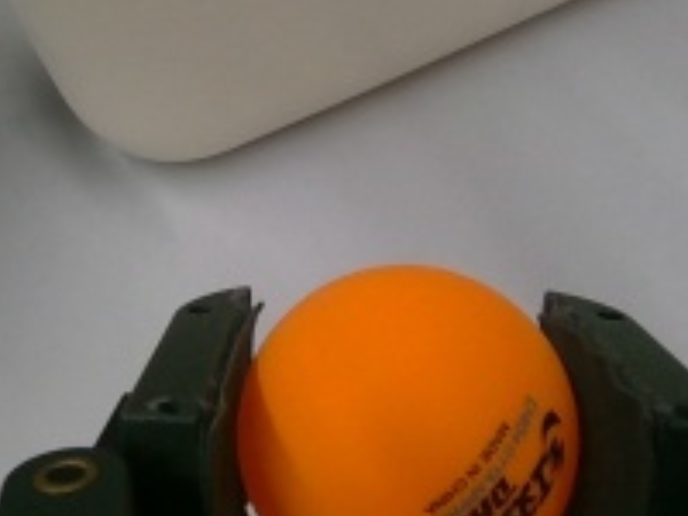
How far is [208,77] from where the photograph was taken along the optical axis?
178mm

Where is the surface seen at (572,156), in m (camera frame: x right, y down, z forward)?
(0.060, -0.026, 0.199)

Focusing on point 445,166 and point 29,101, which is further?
point 29,101

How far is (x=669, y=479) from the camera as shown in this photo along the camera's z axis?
0.069 m

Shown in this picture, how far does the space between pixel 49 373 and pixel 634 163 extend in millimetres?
156

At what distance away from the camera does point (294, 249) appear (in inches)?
7.50

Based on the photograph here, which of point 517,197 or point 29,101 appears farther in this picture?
point 29,101

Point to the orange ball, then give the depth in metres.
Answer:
[400, 431], 0.063 metres

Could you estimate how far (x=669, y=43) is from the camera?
8.59 inches

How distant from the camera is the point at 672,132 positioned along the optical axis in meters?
0.201

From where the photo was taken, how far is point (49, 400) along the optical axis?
0.173 meters

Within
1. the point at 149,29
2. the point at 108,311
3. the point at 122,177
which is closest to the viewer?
the point at 149,29

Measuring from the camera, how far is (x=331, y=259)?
0.188 meters

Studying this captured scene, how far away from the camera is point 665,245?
7.13 inches

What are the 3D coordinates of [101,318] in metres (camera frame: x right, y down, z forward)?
(-0.061, 0.015, 0.184)

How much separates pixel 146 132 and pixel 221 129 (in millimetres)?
19

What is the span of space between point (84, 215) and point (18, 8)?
58mm

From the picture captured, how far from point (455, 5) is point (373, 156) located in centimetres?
4.4
